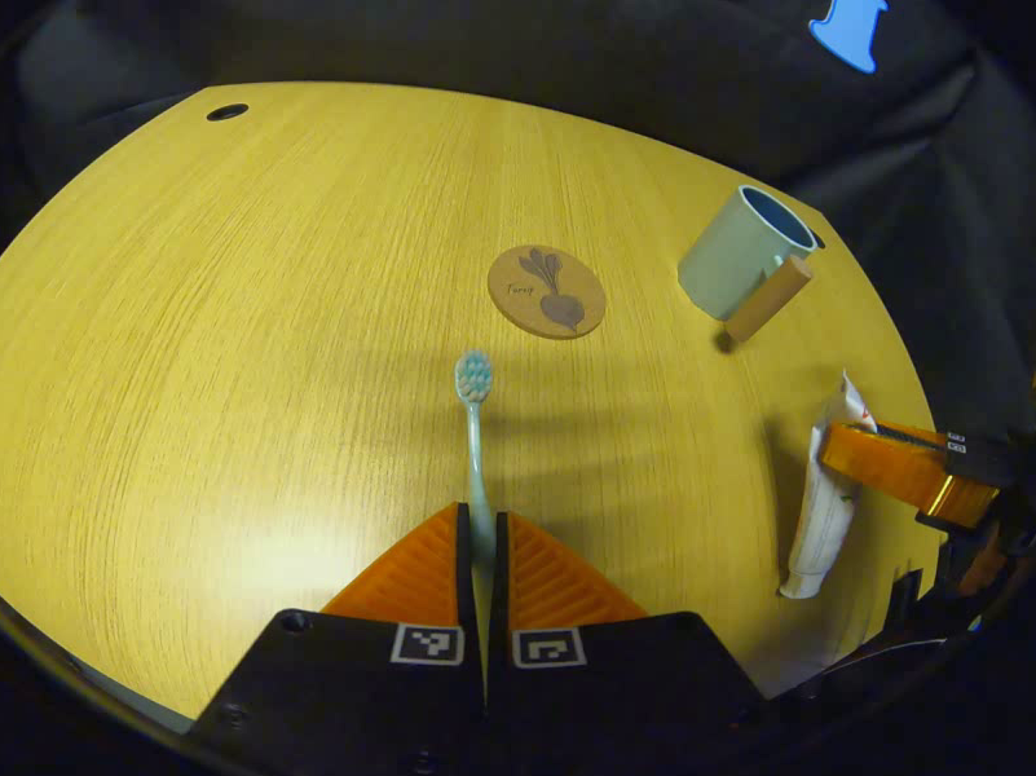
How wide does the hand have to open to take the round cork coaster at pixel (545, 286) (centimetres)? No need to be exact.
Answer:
8
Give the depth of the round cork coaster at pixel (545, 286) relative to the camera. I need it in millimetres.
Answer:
275
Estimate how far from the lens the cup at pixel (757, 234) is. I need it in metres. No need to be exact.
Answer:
0.22
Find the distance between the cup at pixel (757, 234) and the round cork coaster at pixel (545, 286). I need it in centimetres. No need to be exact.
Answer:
15
